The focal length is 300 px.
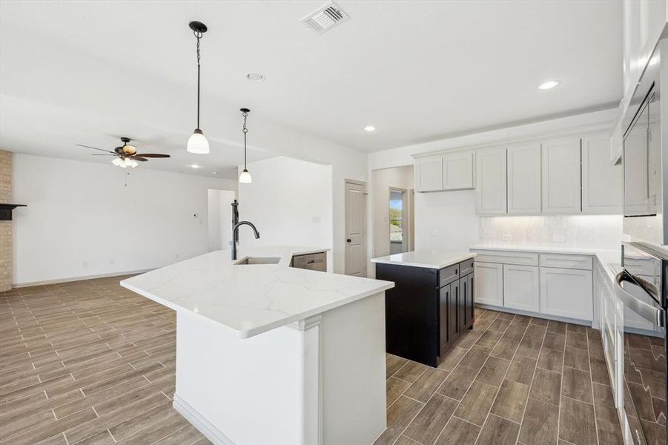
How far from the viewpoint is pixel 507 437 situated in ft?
5.97

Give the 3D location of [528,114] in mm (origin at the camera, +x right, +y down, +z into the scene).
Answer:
(2639, -1460, 4012)

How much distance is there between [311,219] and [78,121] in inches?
152

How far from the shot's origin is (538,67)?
2.77 meters

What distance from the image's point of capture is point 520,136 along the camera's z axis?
4.27 meters

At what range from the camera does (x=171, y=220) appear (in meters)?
8.62

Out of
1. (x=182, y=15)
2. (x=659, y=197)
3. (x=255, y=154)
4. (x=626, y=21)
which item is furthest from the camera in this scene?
(x=255, y=154)

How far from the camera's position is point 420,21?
2127 millimetres

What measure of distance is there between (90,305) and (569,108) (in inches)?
301

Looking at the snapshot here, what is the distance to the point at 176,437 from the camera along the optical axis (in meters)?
1.85

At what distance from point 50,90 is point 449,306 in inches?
153

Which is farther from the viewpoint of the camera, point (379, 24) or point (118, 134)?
point (118, 134)

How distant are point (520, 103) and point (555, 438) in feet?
11.3

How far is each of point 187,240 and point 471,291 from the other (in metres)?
8.27

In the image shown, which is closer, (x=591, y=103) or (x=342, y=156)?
(x=591, y=103)

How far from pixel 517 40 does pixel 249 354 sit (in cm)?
298

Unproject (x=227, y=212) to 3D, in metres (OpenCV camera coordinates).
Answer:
(-4.00, -0.37, 11.09)

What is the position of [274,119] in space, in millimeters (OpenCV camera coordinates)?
(-817, -1424, 4082)

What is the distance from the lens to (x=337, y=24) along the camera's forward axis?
2150 millimetres

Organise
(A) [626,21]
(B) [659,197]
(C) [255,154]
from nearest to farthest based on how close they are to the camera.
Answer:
(B) [659,197], (A) [626,21], (C) [255,154]

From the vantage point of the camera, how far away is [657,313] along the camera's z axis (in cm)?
89

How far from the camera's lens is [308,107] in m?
3.72

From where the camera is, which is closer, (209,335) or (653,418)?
(653,418)
